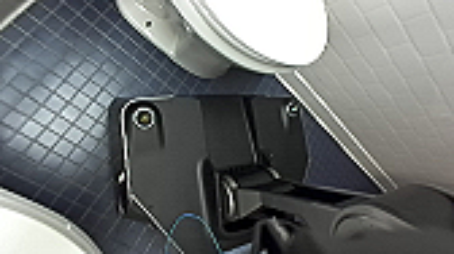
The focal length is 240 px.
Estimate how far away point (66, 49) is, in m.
0.795
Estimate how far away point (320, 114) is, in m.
1.360
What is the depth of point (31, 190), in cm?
73.3
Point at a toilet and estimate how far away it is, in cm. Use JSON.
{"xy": [260, 36], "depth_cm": 59.3}
